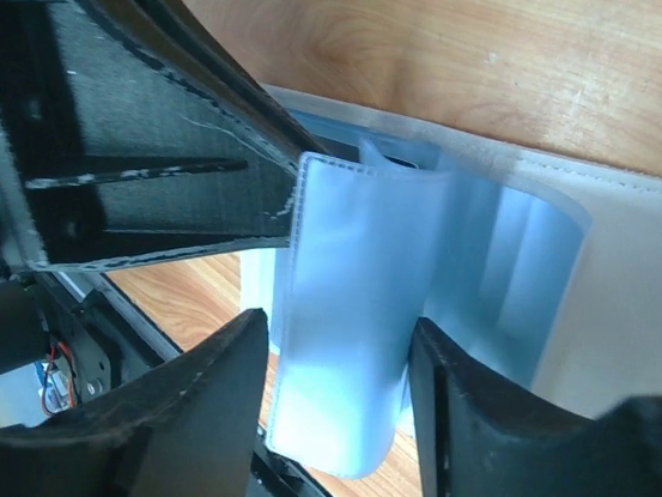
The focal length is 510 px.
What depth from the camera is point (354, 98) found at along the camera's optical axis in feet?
0.53

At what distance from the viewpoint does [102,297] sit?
0.34m

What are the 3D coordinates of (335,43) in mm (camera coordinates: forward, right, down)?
(163, 2, -64)

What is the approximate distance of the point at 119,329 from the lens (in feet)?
1.08

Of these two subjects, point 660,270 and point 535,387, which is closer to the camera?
point 660,270

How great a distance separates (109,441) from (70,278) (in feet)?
1.12

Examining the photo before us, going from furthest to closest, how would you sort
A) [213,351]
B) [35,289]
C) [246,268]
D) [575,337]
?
[35,289] → [246,268] → [575,337] → [213,351]

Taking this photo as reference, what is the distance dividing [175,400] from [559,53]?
11.2cm

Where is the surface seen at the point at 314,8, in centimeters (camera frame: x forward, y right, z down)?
(16.5, -0.5, -7.6)

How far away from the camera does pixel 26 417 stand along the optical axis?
1.773ft

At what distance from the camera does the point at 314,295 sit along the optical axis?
0.13 metres

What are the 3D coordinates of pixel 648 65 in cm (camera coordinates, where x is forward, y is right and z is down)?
(10.8, 6.8, -4.0)

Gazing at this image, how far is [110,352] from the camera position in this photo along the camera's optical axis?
0.33 meters

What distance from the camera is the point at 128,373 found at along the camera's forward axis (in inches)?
13.06

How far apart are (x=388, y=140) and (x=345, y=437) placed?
8.6cm

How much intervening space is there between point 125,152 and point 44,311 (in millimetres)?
292

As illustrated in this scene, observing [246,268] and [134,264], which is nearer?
[134,264]

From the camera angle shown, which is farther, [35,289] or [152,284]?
[35,289]

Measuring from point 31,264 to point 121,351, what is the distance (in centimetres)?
21.9

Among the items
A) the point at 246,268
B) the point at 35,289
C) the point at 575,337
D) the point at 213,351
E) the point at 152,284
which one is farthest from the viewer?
the point at 35,289

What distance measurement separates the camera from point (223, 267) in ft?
0.77

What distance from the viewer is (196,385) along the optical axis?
0.09 metres

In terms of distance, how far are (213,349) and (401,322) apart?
0.153 feet
